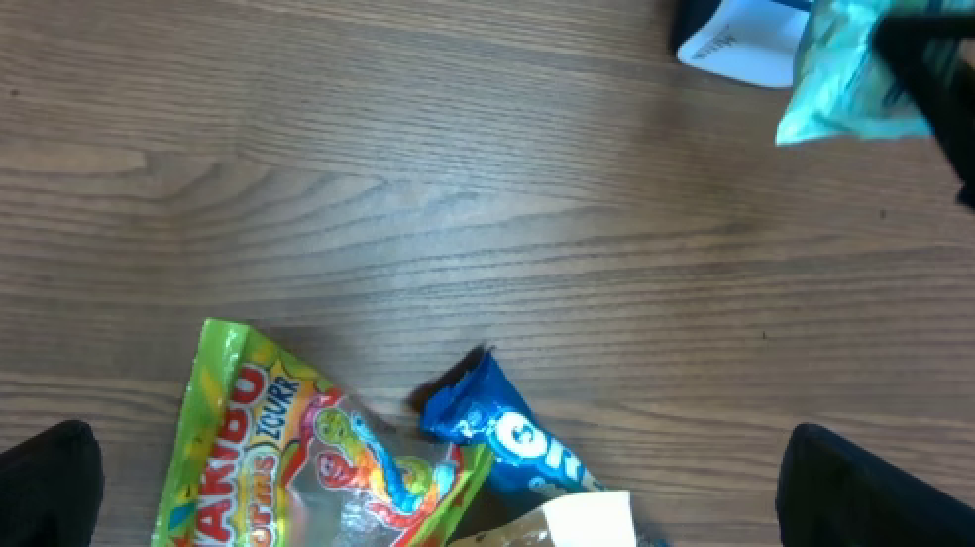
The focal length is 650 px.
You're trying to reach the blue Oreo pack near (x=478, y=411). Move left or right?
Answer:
right
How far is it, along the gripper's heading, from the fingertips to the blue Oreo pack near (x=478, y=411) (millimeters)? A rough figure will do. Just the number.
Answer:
200
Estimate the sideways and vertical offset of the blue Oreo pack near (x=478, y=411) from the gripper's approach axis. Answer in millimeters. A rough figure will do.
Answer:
26 to the right, then 168 down
